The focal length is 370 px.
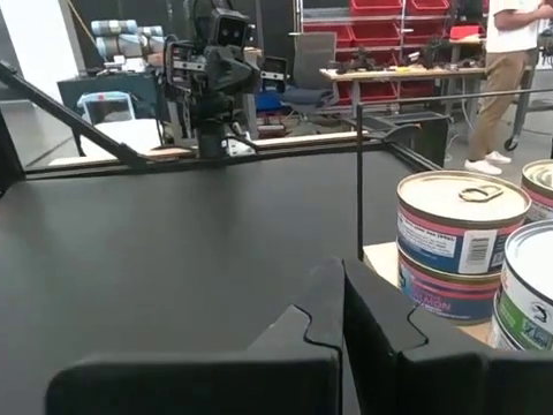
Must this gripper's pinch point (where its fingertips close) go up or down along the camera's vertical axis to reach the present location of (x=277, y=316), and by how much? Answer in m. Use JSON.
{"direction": "down", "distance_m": 0.080}

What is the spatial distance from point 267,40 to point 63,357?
3.87 metres

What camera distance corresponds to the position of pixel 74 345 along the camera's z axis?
33.1cm

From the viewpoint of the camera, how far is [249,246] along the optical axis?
46.3cm

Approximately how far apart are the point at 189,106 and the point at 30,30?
3964 mm

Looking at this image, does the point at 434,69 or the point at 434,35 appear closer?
the point at 434,69

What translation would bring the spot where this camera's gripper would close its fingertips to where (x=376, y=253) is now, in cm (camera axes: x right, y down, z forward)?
(7.3, 2.3, 23.3)

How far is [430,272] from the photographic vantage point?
239 mm

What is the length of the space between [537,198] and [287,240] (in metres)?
0.28

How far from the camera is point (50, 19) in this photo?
11.950ft

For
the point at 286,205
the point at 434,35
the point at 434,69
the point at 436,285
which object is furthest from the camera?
the point at 434,35

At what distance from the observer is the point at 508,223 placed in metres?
0.21

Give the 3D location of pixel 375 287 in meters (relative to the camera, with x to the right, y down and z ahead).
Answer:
(0.022, 0.018, 0.082)

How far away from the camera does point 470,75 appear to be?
310.1cm

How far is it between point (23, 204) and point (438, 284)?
0.66 m

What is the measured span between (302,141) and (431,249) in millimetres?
603

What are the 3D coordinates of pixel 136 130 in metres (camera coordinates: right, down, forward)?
(-0.904, -0.498, 2.513)

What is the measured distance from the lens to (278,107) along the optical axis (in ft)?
13.57

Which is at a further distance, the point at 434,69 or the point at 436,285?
the point at 434,69

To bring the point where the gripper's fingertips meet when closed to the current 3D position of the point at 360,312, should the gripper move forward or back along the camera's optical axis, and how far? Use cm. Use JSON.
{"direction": "back", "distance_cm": 3.3}

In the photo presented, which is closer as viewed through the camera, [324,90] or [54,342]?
[54,342]

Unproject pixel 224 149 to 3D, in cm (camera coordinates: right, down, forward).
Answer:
(-10.1, -11.3, 74.3)

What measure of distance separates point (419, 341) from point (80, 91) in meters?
3.21

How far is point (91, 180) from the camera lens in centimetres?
73.4

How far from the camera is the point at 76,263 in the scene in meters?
0.46

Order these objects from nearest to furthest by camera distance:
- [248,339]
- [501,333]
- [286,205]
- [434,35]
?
1. [501,333]
2. [248,339]
3. [286,205]
4. [434,35]

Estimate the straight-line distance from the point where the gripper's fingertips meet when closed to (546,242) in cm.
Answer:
12.5
